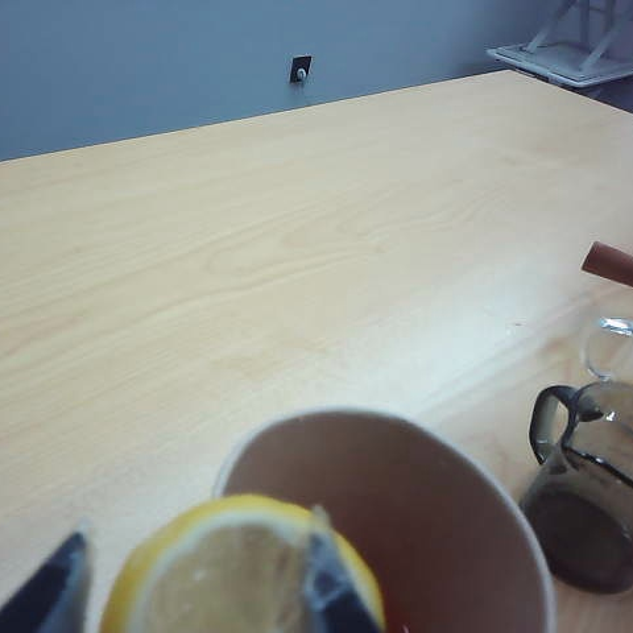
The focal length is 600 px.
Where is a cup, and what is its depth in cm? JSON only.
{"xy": [591, 504], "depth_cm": 21.7}
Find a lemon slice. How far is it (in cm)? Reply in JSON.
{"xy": [222, 570], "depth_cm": 10.8}
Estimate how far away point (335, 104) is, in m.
0.661
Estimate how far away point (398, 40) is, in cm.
244.5
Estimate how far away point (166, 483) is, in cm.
24.6
